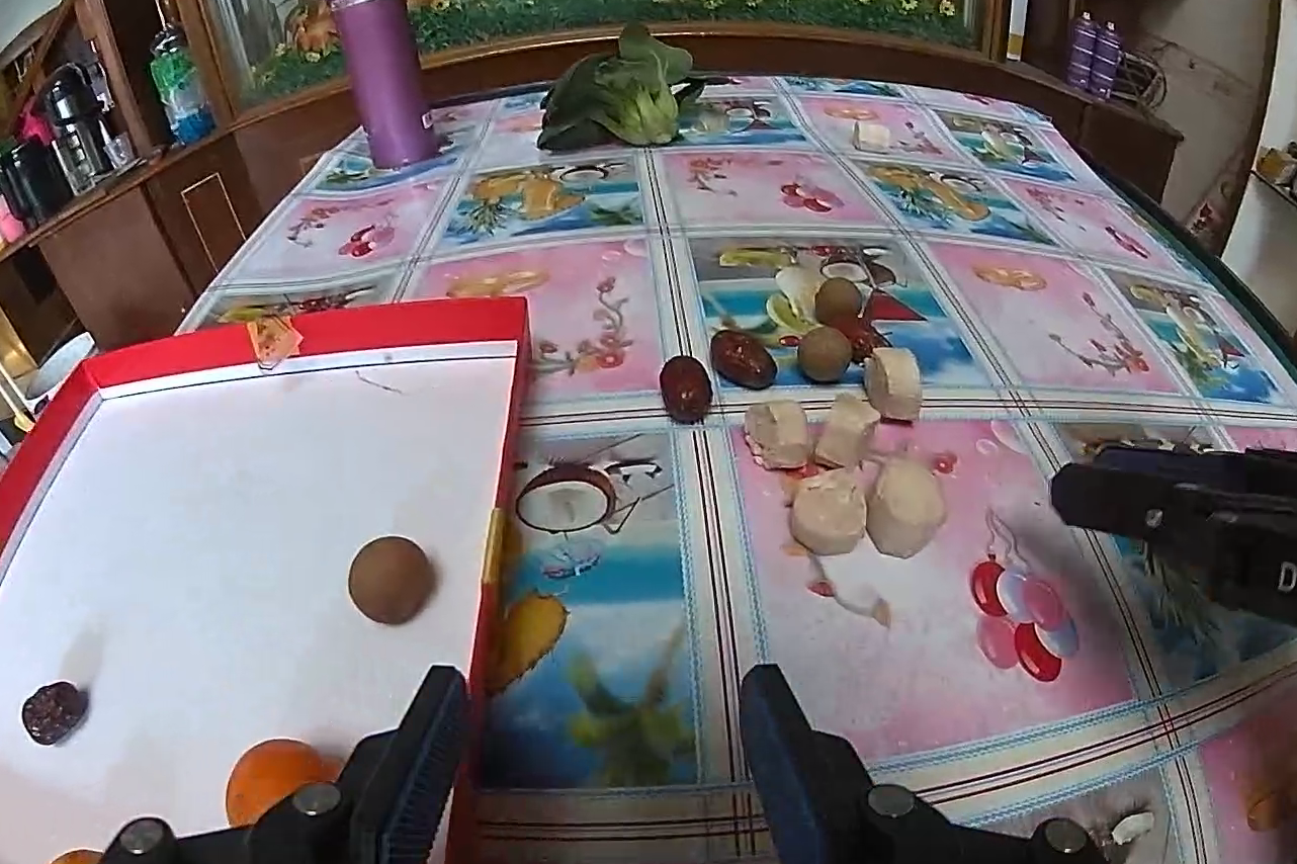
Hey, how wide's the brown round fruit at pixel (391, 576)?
0.024 m.
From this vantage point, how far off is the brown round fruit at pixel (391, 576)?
0.170 m.
